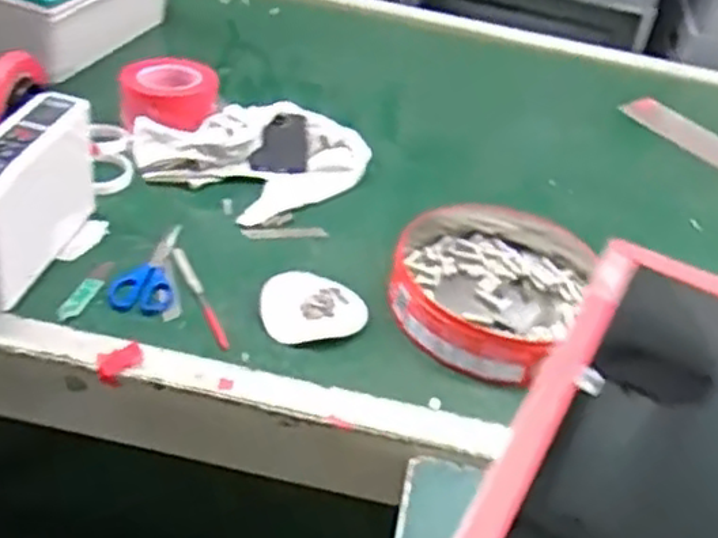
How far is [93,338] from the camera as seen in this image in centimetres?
86.5

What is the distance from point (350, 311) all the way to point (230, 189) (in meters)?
0.28

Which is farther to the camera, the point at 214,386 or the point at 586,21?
the point at 586,21

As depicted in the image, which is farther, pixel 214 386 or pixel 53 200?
pixel 53 200

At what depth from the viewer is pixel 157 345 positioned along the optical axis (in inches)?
34.64

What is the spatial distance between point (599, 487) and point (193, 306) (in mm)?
474

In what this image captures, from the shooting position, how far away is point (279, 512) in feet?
5.25

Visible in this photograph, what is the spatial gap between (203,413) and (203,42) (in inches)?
30.37

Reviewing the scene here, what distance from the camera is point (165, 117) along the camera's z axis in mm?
1153

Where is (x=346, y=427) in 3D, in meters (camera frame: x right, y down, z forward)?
(-0.012, 0.153, 0.816)

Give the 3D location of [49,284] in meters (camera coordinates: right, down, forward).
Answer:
(-0.334, 0.017, 0.932)

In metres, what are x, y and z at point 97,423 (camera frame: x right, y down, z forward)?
(-0.265, 0.157, 0.870)

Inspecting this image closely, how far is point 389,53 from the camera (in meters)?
1.49

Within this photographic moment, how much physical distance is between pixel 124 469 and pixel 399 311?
776mm

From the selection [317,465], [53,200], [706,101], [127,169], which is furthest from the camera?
[706,101]

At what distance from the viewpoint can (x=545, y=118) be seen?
1.48 metres

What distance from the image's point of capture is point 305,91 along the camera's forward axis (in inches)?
55.20

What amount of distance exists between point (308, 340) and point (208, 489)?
0.76 meters

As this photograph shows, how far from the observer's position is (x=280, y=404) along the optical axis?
0.82 metres

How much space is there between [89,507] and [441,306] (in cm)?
92.0

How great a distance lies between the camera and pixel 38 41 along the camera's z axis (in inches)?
49.01

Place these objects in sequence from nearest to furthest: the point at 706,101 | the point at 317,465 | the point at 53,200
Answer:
the point at 317,465 < the point at 53,200 < the point at 706,101
